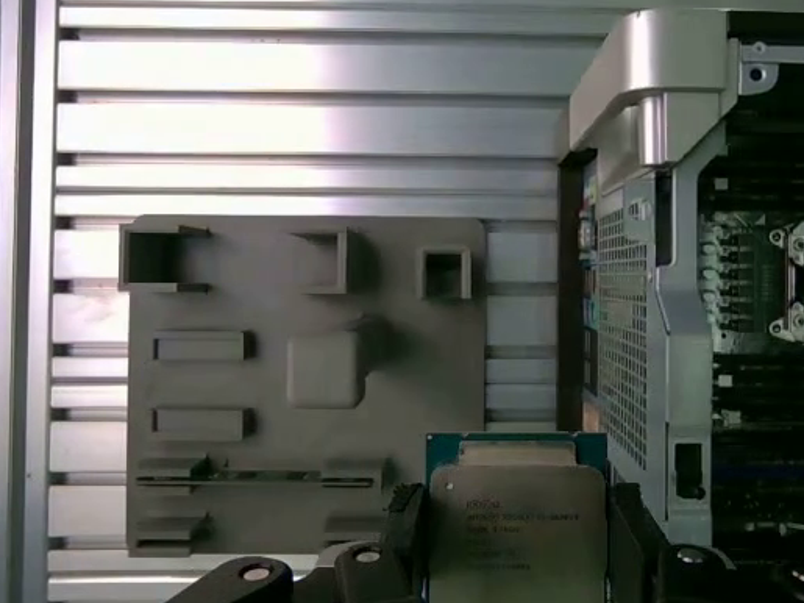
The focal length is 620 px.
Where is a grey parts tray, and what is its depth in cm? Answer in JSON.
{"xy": [302, 347], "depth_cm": 24.2}
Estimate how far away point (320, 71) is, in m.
0.388
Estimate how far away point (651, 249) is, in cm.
24.1
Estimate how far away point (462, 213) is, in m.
0.389
